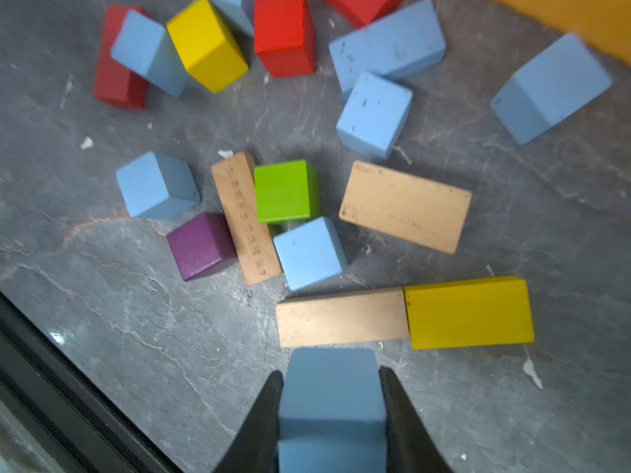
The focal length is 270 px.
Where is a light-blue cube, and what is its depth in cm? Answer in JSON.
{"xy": [563, 78], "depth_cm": 12.5}
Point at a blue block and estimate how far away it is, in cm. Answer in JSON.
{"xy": [399, 46], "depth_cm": 15.3}
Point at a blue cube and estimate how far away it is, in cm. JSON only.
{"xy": [375, 113], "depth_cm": 14.0}
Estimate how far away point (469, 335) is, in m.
0.144
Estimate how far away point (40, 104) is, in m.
0.218
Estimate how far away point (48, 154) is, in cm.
21.6
